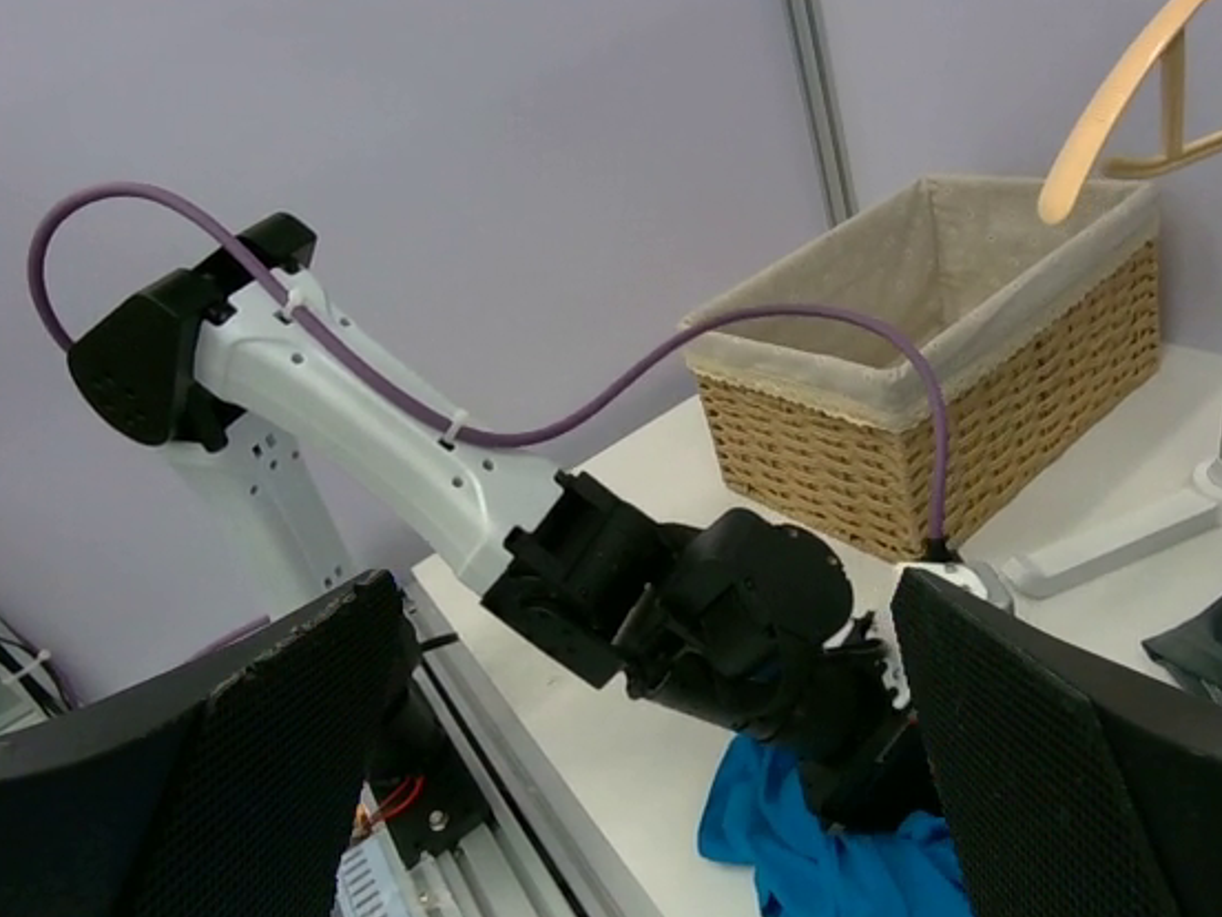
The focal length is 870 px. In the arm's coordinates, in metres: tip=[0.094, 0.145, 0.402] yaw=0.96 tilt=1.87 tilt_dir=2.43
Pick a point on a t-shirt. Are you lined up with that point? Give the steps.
T-shirt: at (844, 889)
Where the gripper would land if lowered straight down: below the picture
Error right in the picture ≈ -0.003 m
Error up in the picture ≈ 0.136 m
Picture right, in the arm's axes = (cos(yaw), sin(yaw)) = (cos(0.96), sin(0.96)) = (0.574, 0.819)
Picture up, in the arm's axes = (-sin(yaw), cos(yaw)) = (-0.819, 0.574)
Move = error right × picture right + error up × picture up = -0.003 × (0.574, 0.819) + 0.136 × (-0.819, 0.574) = (-0.113, 0.076) m
New position = tip + move = (0.094, 0.145) + (-0.113, 0.076) = (-0.019, 0.221) m
Length of the move = √((-0.113)² + 0.076²) = 0.136 m
Lined up (within 0.02 m)? 0.136 ≥ 0.02, so no
